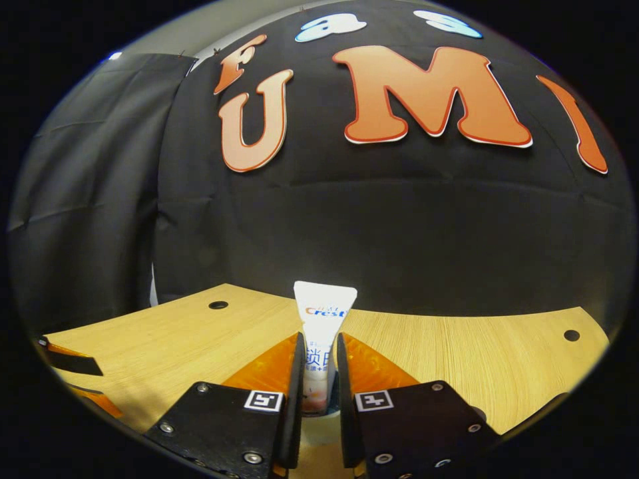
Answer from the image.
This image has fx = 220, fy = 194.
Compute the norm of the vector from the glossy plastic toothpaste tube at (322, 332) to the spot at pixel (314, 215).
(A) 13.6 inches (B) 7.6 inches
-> (A) 13.6 inches
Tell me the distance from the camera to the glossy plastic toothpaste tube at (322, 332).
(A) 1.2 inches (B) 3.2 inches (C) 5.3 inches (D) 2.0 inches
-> (C) 5.3 inches
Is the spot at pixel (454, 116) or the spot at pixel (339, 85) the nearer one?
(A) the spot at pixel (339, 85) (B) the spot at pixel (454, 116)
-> (B) the spot at pixel (454, 116)
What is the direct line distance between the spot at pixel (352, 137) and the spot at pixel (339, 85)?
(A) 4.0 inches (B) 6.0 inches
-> (B) 6.0 inches
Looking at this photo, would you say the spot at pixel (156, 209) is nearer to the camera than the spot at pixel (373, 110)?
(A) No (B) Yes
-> (A) No
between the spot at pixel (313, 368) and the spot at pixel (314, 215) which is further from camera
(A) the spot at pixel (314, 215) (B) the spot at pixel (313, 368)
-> (A) the spot at pixel (314, 215)
